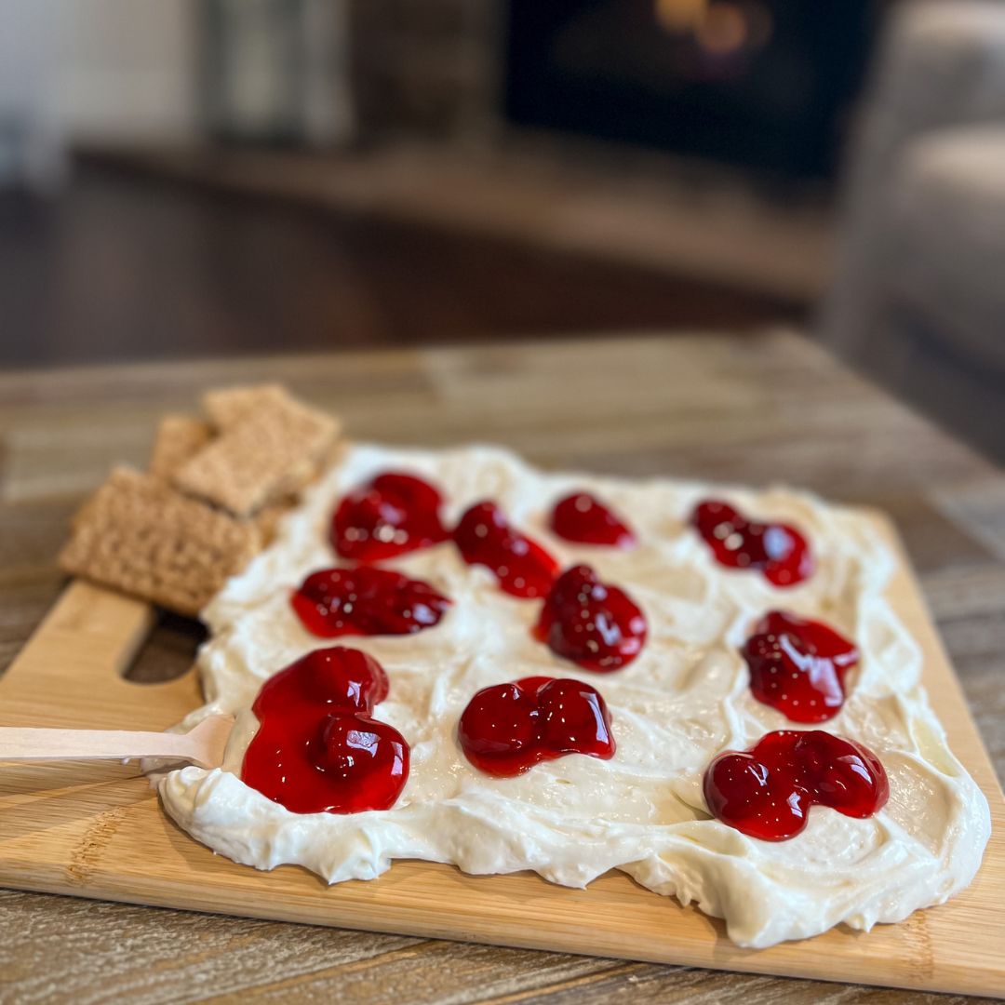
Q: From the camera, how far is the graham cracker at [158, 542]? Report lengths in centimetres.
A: 55.2 centimeters
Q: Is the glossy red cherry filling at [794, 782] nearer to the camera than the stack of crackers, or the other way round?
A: The glossy red cherry filling
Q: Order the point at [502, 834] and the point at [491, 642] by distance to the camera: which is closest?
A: The point at [502, 834]
